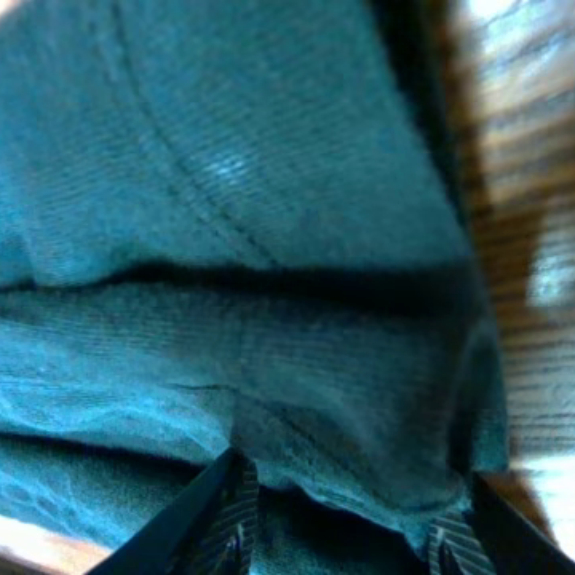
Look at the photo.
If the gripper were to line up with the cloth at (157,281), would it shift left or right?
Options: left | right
left
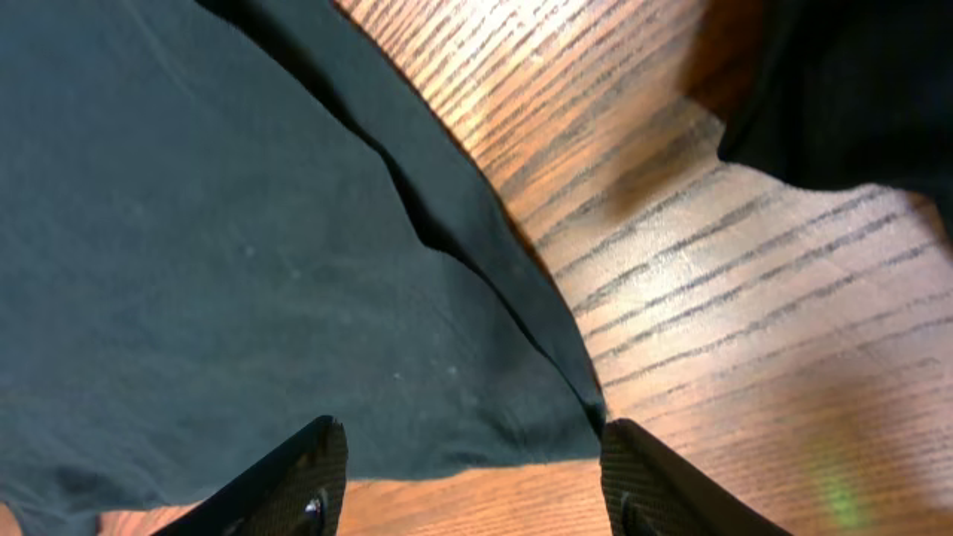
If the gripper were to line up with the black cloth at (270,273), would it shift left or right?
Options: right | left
left
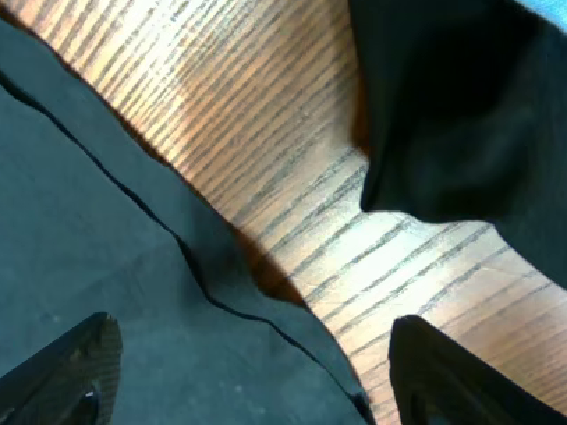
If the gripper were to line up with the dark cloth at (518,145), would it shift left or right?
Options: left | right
right
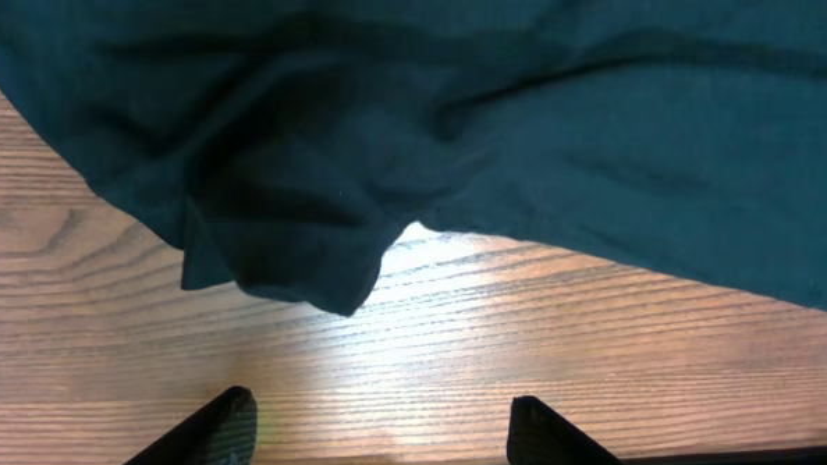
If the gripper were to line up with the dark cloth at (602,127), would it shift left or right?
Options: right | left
right
